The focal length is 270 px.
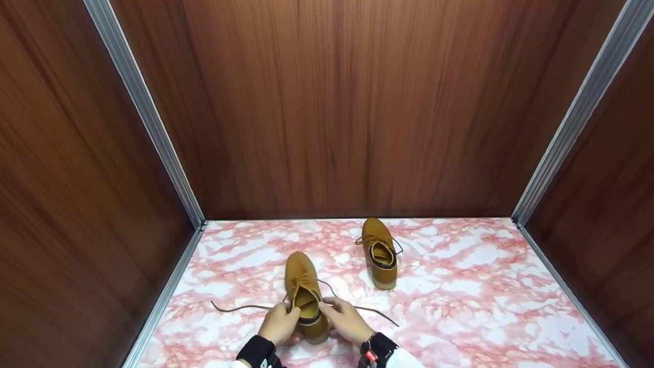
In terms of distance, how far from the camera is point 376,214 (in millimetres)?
1003

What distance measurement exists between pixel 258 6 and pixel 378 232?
27.74 inches

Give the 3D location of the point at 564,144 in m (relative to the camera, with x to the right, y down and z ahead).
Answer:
(0.713, -0.123, 0.790)

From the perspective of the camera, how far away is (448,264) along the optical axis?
820mm

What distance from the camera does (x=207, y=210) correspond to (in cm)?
103.1

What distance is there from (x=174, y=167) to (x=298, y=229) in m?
0.46

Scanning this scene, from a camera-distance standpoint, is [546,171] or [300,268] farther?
[546,171]

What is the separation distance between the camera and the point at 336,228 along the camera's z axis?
96.0 cm

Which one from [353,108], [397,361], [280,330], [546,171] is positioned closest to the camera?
[397,361]

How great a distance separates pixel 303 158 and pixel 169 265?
57.7 centimetres

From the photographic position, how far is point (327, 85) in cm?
73.2

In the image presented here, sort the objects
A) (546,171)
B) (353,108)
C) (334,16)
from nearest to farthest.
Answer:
(334,16) < (353,108) < (546,171)

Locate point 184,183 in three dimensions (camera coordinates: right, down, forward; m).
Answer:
(-0.479, -0.009, 0.936)

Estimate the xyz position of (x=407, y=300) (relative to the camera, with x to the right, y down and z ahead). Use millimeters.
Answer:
(236, 313, 738)

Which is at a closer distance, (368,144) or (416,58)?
(416,58)

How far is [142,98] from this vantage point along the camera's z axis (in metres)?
0.73

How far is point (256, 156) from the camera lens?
2.902 ft

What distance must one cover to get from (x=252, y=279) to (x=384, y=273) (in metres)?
0.39

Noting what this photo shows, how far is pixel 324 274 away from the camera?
811 millimetres

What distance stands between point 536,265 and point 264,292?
0.82m

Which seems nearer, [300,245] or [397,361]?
[397,361]

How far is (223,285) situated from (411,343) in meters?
0.54

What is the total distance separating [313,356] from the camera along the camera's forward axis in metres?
0.64
